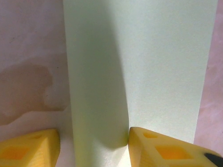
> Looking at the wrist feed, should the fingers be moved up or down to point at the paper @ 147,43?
up
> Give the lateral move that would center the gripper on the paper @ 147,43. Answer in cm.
right 2.8
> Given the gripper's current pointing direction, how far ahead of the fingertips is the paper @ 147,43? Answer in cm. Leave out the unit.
1.9
